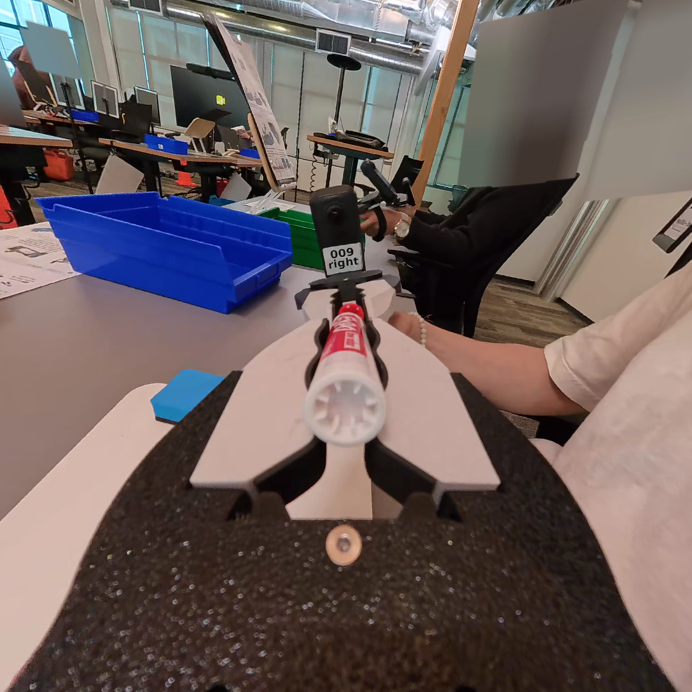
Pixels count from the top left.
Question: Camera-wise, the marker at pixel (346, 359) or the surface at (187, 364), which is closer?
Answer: The marker at pixel (346, 359)

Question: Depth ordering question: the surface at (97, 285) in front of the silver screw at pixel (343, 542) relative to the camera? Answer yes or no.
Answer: No

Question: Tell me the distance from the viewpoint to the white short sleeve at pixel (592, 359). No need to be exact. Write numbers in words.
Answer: Three hundred thirty-seven millimetres

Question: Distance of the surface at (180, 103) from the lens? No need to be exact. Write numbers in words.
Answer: Four thousand nine hundred sixty-three millimetres

